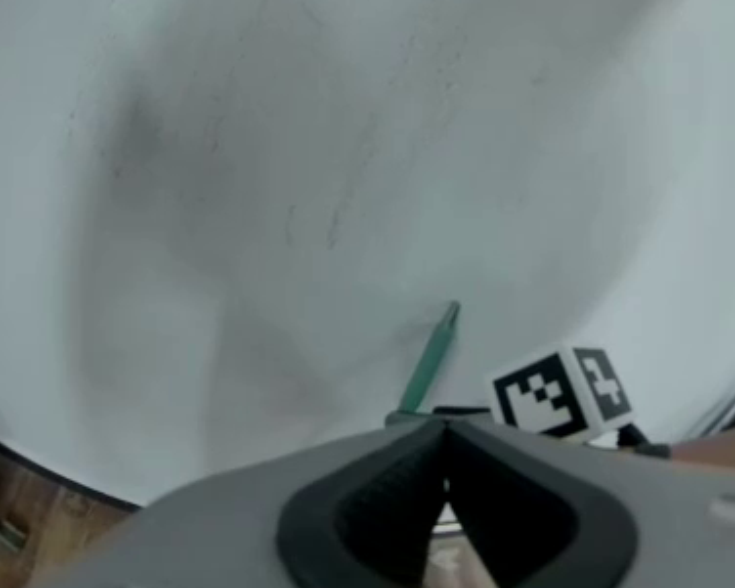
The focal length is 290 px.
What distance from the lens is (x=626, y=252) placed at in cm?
26.4

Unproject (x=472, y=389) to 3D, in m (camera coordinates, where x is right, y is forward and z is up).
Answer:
(0.130, 0.353, -0.126)

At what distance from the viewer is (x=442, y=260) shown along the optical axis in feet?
0.860

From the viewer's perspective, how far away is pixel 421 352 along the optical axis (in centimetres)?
31.4

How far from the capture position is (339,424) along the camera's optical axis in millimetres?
366

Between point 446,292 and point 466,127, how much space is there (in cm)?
15.2

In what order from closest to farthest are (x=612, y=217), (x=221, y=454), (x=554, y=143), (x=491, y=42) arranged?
1. (x=491, y=42)
2. (x=554, y=143)
3. (x=612, y=217)
4. (x=221, y=454)

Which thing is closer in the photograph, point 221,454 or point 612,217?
point 612,217

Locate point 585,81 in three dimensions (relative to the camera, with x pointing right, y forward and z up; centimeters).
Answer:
(18.1, 17.4, 19.0)

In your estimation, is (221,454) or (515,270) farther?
(221,454)

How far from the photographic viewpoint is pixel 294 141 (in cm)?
20.7

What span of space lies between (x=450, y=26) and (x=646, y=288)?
16.07 inches

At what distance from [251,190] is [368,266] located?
115mm

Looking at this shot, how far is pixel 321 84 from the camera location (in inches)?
7.34

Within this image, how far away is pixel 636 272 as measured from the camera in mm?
281

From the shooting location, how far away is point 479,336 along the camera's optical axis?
0.311 metres

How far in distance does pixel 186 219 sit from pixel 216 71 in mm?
116

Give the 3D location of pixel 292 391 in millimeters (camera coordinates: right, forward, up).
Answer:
(-87, 332, -110)

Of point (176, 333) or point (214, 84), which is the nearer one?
point (214, 84)

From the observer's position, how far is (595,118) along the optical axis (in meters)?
0.191

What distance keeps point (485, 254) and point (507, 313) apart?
0.264 feet

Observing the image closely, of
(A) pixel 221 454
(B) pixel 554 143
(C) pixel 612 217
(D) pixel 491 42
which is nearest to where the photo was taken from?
(D) pixel 491 42

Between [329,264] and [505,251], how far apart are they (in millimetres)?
165
